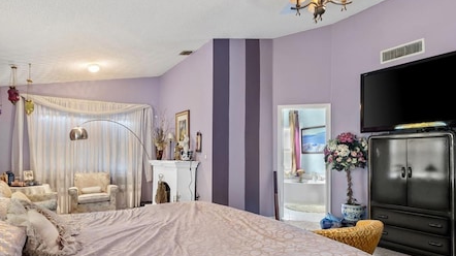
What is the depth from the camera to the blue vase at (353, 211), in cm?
409.8
